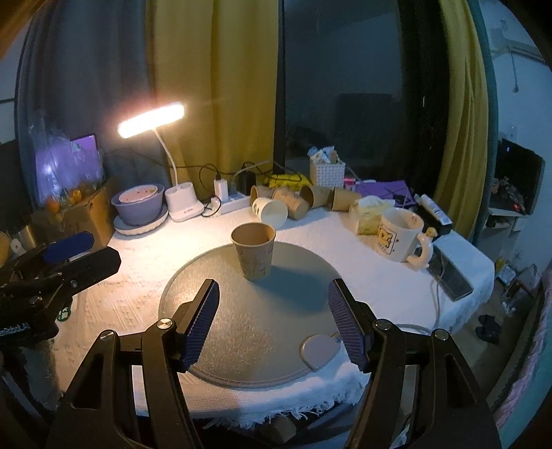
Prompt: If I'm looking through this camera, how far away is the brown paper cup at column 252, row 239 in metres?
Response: 0.37 m.

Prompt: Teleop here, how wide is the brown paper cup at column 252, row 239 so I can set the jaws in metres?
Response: 0.06 m.

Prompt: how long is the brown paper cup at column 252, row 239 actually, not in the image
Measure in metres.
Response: 0.09 m.

